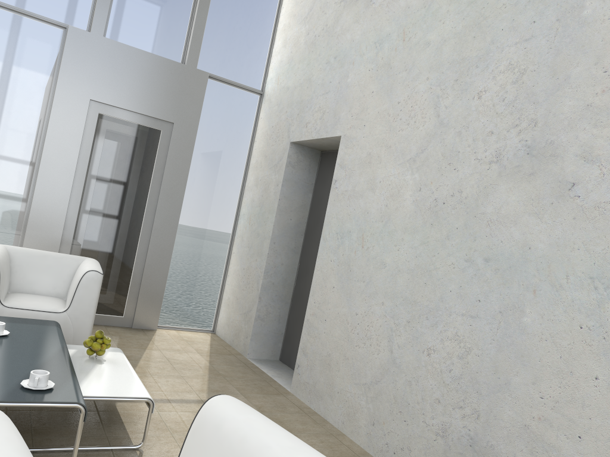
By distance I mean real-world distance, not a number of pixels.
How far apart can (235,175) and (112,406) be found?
309cm

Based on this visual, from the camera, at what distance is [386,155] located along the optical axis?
369 centimetres

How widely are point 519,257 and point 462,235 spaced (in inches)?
15.9

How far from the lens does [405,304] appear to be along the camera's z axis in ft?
10.7

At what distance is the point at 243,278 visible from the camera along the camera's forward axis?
541 cm

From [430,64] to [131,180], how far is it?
312cm

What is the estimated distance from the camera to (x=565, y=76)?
2562 millimetres

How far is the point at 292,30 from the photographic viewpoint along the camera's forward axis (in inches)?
216

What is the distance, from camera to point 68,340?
381 cm

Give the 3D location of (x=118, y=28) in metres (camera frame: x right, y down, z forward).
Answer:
(-1.80, -1.92, 5.09)

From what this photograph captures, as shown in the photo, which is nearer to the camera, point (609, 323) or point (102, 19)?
point (609, 323)

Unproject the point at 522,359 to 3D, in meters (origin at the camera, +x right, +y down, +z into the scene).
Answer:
(1.02, 0.62, 2.49)

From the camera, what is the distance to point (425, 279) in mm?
3137

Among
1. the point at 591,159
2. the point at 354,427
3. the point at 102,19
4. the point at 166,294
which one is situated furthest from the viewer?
the point at 166,294

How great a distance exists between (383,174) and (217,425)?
2471mm

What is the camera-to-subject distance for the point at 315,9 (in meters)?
5.09

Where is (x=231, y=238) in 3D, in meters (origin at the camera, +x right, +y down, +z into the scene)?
(-0.81, 0.11, 5.83)

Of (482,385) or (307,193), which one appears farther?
(307,193)

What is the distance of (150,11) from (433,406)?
448 centimetres

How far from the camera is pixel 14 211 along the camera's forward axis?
4.80 metres

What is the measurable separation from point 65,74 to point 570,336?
4565 mm

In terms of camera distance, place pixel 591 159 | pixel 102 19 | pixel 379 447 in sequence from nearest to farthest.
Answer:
pixel 591 159 < pixel 379 447 < pixel 102 19
